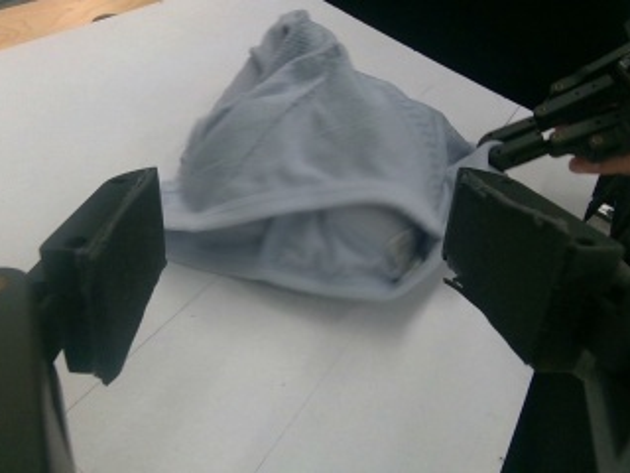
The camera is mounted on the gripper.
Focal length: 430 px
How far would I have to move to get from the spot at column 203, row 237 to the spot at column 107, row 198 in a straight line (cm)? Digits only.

19.3

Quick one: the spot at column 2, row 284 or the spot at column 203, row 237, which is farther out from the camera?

spot at column 203, row 237

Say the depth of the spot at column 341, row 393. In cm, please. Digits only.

25.5

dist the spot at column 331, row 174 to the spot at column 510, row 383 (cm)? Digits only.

18.1

